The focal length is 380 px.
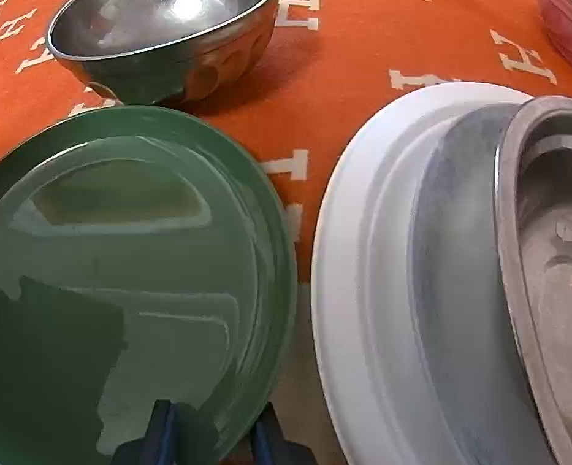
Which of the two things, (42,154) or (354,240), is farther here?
(42,154)

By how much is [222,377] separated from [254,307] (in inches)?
1.04

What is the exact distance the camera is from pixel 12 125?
18.6 cm

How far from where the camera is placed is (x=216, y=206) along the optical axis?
0.146 meters

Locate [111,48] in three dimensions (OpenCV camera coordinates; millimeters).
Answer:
(-78, -95, 154)

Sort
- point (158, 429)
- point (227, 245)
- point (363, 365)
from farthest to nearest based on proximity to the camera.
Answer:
point (227, 245) → point (363, 365) → point (158, 429)

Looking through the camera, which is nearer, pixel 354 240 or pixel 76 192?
pixel 354 240

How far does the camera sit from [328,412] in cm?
11.6

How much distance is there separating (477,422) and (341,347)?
5.6cm

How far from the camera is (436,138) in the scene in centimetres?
15.4

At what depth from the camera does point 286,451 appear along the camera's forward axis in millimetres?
85

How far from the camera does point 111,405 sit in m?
0.113

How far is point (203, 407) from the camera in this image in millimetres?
114

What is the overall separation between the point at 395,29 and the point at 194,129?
6.16 inches

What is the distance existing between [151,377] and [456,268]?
119mm

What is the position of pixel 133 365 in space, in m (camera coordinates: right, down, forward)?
(-0.054, 0.047, 0.121)

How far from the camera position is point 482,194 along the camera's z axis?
0.143 meters

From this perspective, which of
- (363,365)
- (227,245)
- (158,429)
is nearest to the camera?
(158,429)

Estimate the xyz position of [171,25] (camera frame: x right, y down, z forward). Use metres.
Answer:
(-0.051, -0.111, 0.167)

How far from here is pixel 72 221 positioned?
0.481 ft

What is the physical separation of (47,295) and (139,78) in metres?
0.099

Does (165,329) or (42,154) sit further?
(42,154)

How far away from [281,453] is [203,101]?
161mm
